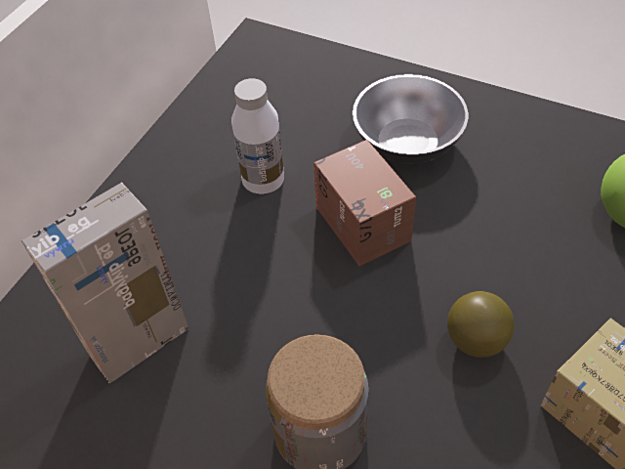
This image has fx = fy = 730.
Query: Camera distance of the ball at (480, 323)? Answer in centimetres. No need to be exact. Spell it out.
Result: sixty-one centimetres
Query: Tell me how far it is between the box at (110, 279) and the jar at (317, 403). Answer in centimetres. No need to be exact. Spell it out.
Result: eighteen centimetres
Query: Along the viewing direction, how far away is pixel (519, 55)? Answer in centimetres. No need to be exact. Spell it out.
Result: two hundred five centimetres
